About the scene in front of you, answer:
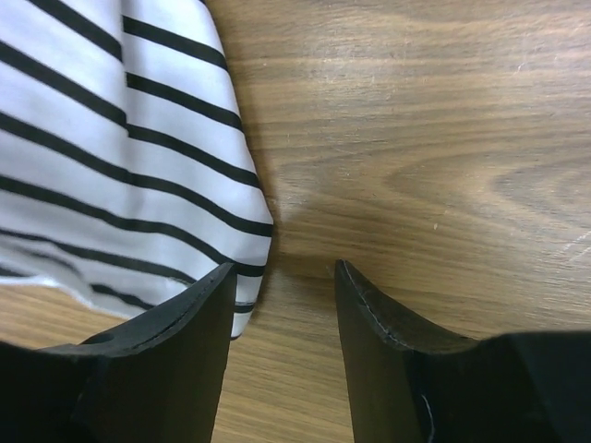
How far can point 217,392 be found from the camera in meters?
0.116

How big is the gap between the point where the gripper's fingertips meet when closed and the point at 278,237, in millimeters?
16

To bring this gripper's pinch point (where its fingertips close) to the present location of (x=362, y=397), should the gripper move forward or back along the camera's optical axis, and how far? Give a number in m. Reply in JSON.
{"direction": "back", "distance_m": 0.059}

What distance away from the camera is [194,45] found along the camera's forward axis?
13.2 cm

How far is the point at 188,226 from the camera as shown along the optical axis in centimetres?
15.7

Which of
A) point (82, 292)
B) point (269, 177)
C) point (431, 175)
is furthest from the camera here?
point (82, 292)

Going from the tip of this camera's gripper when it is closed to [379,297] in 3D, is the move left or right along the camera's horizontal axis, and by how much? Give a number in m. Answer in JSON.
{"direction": "right", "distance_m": 0.028}

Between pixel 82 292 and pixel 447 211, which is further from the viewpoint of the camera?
pixel 82 292

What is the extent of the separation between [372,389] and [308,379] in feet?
0.344

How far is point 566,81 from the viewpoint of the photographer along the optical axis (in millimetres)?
107

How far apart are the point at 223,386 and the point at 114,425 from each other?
15.0cm

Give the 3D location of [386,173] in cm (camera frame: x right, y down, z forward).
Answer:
(3.3, -1.8, 13.4)

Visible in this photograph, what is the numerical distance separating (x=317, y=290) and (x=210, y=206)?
58mm

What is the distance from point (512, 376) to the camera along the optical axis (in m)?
0.033

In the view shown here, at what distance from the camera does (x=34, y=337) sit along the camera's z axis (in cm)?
25.1

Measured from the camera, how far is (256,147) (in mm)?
150

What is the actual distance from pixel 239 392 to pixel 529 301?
14.5 cm

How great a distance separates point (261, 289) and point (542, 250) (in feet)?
0.368

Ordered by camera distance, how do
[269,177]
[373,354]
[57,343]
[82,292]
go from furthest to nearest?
[57,343] > [82,292] > [269,177] > [373,354]

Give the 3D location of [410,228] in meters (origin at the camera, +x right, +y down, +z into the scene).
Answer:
(0.042, 0.002, 0.137)

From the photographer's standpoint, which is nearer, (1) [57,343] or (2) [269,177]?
(2) [269,177]

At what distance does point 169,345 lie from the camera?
74mm

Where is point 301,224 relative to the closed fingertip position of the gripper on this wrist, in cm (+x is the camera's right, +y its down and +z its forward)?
(0.7, -1.9, 0.3)

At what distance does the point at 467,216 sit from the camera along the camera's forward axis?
128 mm

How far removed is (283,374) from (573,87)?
162 mm

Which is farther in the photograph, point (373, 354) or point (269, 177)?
point (269, 177)

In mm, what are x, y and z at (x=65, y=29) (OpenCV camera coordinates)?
(-89, -74, 138)
